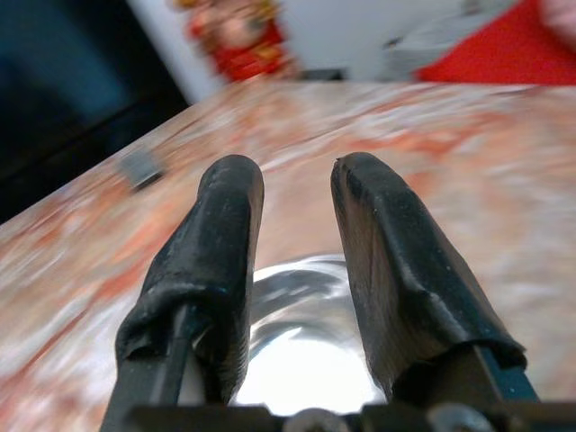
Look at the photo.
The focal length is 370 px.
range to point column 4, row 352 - 0.38 meters
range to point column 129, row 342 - 0.07 meters
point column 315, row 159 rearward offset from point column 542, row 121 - 0.10 meters
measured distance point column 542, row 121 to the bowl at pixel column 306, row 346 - 0.31 meters
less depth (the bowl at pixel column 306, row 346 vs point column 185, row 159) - The bowl at pixel column 306, row 346
